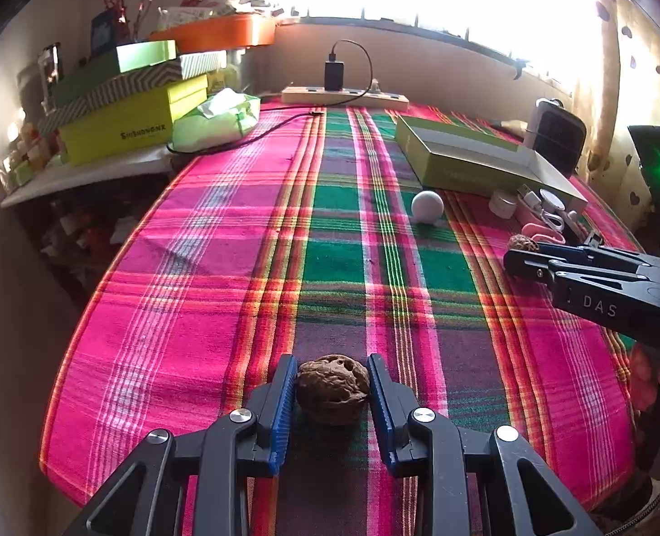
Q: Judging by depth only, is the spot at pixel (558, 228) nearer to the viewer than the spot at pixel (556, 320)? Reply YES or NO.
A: NO.
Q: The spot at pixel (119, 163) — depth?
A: 314 mm.
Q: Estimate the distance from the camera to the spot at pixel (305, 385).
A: 97 mm.
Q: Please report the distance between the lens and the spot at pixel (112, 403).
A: 99 mm.
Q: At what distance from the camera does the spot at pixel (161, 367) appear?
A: 118 mm.
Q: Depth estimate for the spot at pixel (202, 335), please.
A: 133 mm.
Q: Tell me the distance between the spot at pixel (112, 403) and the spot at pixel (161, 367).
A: 37 mm.
